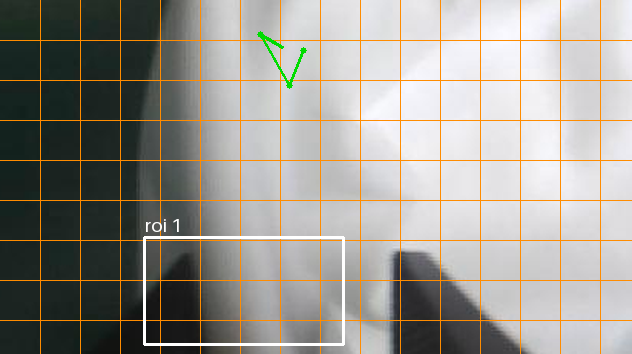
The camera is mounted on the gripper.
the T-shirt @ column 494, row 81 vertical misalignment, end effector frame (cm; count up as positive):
+1.5
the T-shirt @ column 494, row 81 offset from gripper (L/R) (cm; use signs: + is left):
-4.7
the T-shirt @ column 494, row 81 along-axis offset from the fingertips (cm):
6.9
